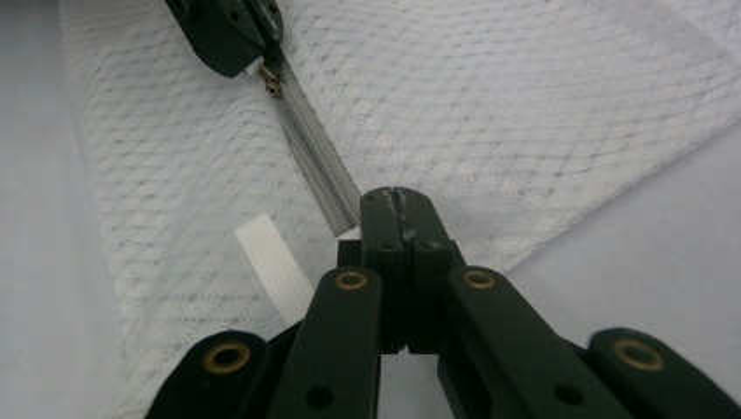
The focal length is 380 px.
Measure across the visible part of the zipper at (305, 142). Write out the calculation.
Real size ≈ 1.3 cm
Opposite edges: (290, 151), (324, 133)
Apparent size = sqrt((324 - 290)^2 + (151 - 133)^2) = 38 px
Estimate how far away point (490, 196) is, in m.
0.11
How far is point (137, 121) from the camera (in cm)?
15.3
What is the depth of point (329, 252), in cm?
10.0
